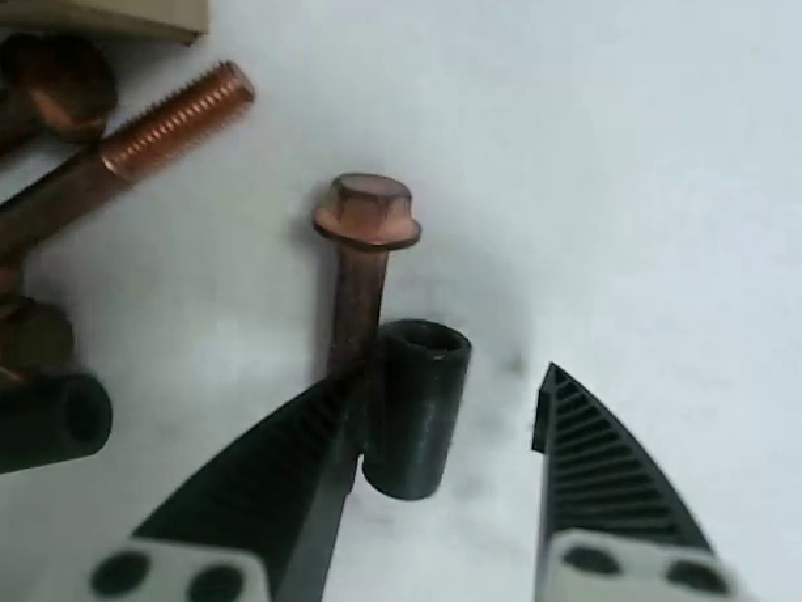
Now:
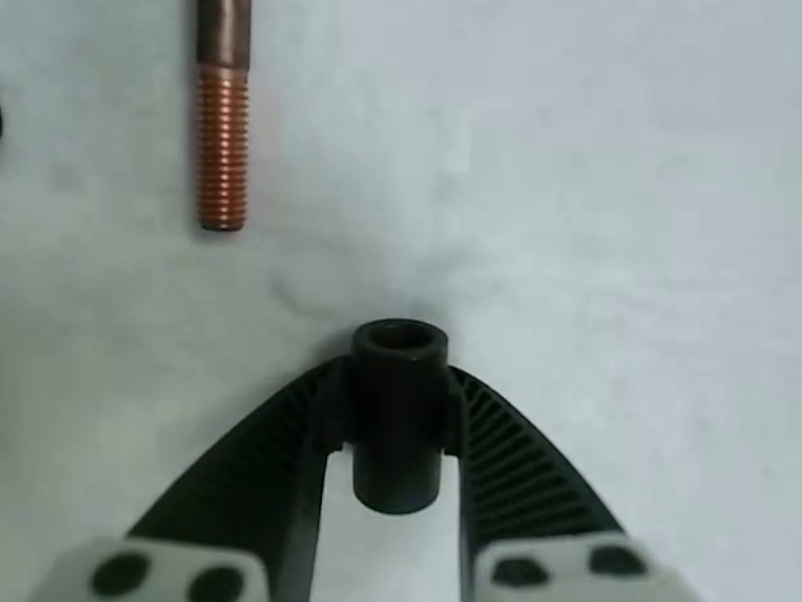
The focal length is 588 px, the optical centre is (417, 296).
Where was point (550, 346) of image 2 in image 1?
hidden
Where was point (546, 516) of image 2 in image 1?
on the gripper
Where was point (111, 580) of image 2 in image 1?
on the gripper
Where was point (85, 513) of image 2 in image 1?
out of view
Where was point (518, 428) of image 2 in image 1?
on the gripper
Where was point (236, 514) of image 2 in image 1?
on the gripper
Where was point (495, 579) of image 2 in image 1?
on the gripper
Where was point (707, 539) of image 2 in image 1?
out of view
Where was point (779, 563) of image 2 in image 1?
out of view
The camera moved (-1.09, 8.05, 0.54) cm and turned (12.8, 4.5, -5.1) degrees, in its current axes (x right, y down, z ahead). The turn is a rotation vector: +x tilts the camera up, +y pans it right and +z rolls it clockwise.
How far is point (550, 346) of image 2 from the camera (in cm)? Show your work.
In image 1: hidden, so can't triangulate
Depth by eye ~ 12.6 cm
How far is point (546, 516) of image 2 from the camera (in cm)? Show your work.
In image 1: it moves with the camera, so can't triangulate
Depth by eye ~ 8.4 cm
